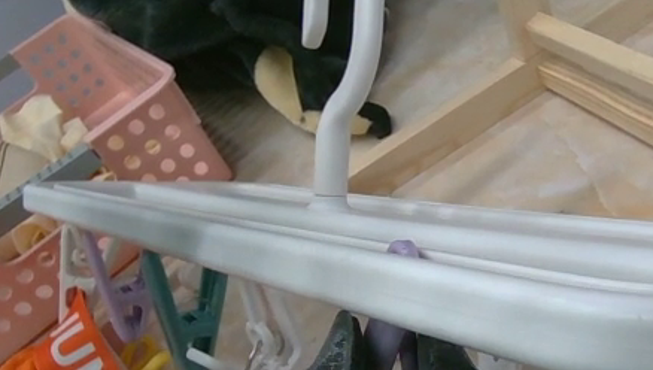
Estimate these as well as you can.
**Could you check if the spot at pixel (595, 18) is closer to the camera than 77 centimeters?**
yes

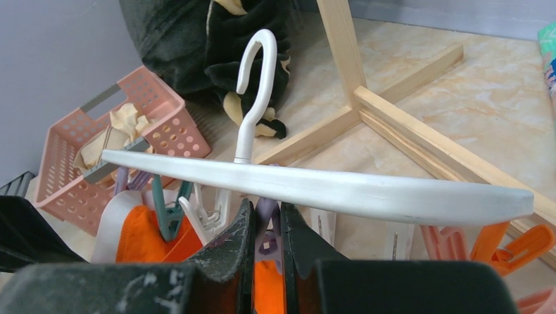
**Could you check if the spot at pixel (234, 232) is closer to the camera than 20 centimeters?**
yes

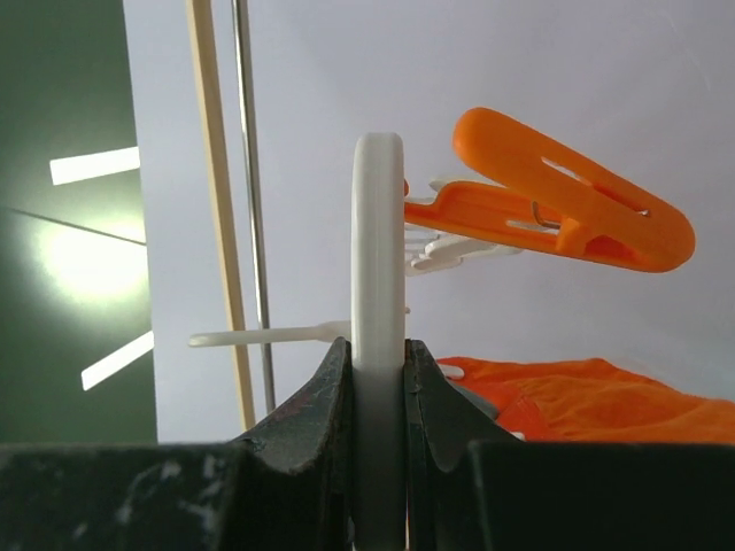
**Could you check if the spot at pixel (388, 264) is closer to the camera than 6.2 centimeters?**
no

